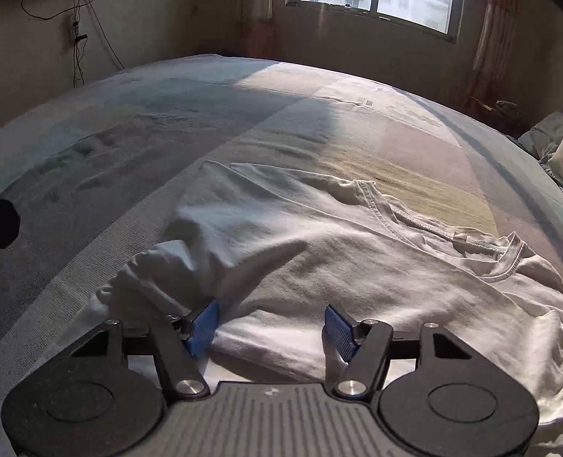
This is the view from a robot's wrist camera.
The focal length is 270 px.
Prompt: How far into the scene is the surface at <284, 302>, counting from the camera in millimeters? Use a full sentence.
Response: The distance from the camera to the surface at <284, 302> comes out to 165 millimeters.

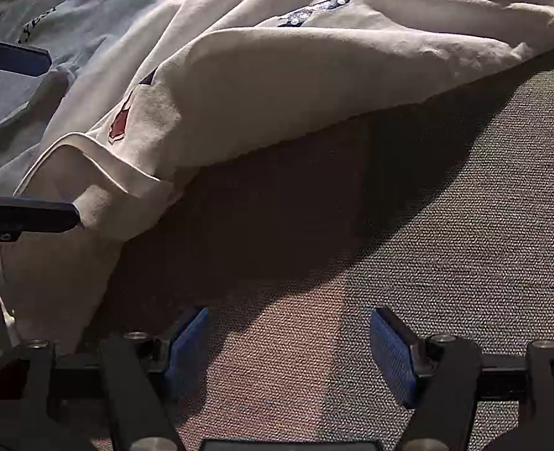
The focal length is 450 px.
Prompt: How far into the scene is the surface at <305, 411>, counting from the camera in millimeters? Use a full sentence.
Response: The distance from the camera to the surface at <305, 411> comes out to 187 millimeters.

